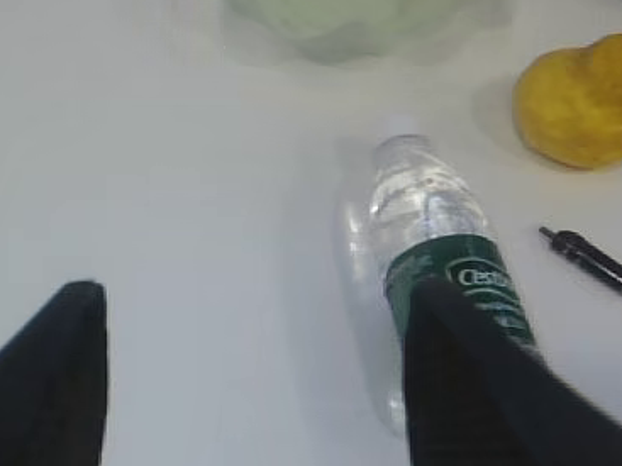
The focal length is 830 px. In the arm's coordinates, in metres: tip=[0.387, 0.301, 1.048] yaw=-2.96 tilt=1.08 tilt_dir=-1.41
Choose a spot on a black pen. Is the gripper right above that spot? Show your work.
Black pen: pixel (570, 244)
Going straight down, the gripper lands: below the picture
Offset right in the picture: about 0.188 m
Offset up in the picture: about 0.193 m
Picture right, in the arm's axes = (cos(yaw), sin(yaw)) = (cos(-2.96), sin(-2.96)) = (-0.984, -0.181)
Picture up, in the arm's axes = (-sin(yaw), cos(yaw)) = (0.181, -0.984)
Move = offset right * picture right + offset up * picture up = 0.188 * (-0.984, -0.181) + 0.193 * (0.181, -0.984) = (-0.150, -0.224) m
Goal = tip + move = (0.387, 0.301) + (-0.150, -0.224) = (0.237, 0.077) m
Length of the move = sqrt((-0.150)^2 + (-0.224)^2) = 0.270 m
Lined up (within 0.02 m)? 0.270 >= 0.02, so no
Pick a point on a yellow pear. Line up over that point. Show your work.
Yellow pear: pixel (582, 97)
Going straight down, the gripper lands: below the picture
Offset right in the picture: about 0.194 m
Offset up in the picture: about 0.259 m
Picture right, in the arm's axes = (cos(yaw), sin(yaw)) = (cos(-2.96), sin(-2.96)) = (-0.984, -0.181)
Picture up, in the arm's axes = (-sin(yaw), cos(yaw)) = (0.181, -0.984)
Move = offset right * picture right + offset up * picture up = 0.194 * (-0.984, -0.181) + 0.259 * (0.181, -0.984) = (-0.144, -0.290) m
Goal = tip + move = (0.387, 0.301) + (-0.144, -0.290) = (0.243, 0.011) m
Length of the move = sqrt((-0.144)^2 + (-0.290)^2) = 0.324 m
Lined up before the move (within 0.02 m)? 0.324 >= 0.02, so no
